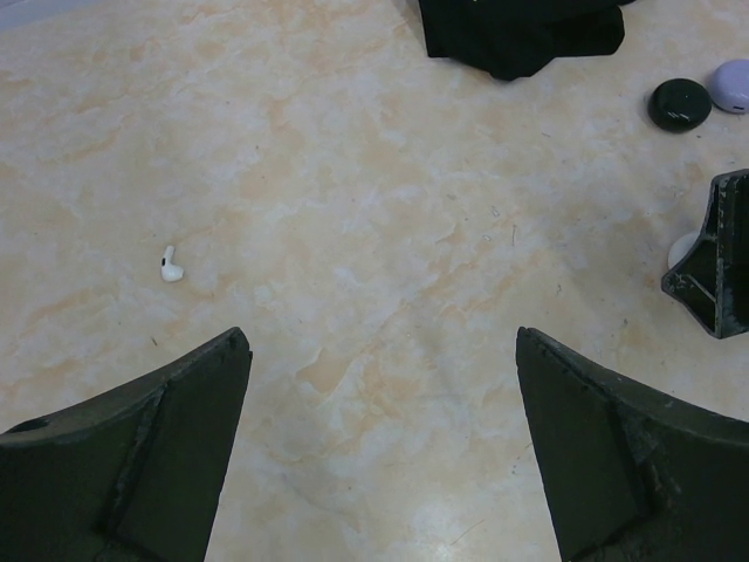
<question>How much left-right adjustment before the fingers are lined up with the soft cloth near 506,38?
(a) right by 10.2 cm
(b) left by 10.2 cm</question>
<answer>a</answer>
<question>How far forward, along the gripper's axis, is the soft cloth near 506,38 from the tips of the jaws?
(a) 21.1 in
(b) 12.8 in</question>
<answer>b</answer>
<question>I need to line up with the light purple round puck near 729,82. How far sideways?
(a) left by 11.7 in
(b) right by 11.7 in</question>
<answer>b</answer>
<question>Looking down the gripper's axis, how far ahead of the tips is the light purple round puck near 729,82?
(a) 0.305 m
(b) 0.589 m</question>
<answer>a</answer>
